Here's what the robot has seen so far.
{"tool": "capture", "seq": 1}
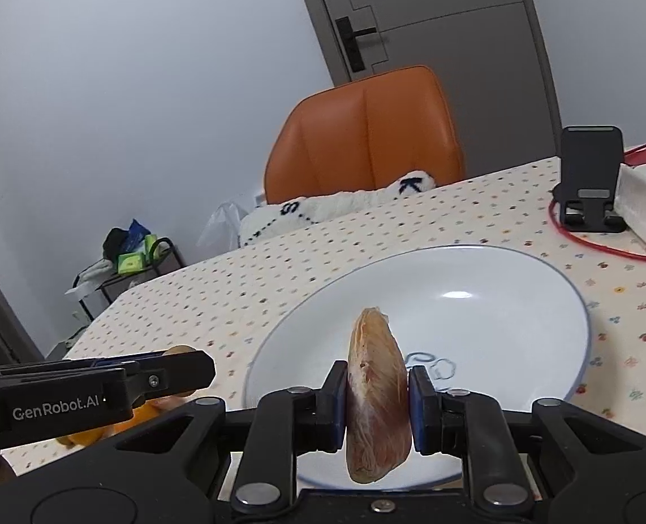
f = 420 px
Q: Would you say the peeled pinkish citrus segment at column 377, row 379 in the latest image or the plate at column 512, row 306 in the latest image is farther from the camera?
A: The plate.
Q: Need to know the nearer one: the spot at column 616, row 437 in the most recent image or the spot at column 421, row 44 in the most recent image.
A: The spot at column 616, row 437 in the most recent image.
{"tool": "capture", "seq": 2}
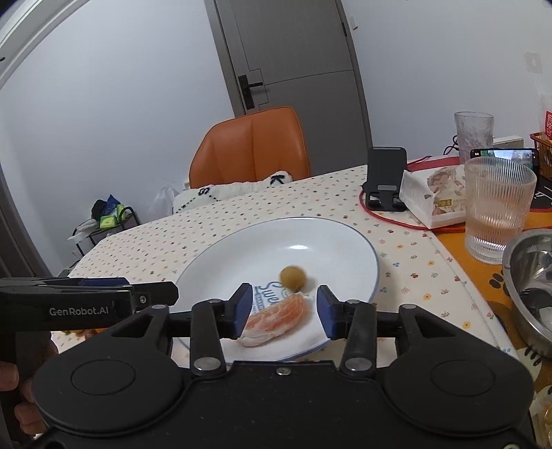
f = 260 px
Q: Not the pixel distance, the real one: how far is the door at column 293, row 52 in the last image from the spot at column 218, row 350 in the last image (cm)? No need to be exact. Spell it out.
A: One hundred seventy-nine centimetres.
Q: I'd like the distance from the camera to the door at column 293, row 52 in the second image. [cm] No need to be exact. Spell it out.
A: One hundred forty centimetres.
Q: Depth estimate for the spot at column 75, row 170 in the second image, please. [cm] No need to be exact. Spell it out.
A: One hundred sixty centimetres.
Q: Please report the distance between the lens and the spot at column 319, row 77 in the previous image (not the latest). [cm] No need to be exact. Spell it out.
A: One hundred sixty-two centimetres.
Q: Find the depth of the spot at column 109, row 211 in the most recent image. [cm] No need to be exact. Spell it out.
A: One hundred sixty-seven centimetres.
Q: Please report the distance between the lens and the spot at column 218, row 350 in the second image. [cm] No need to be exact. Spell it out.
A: Six centimetres.
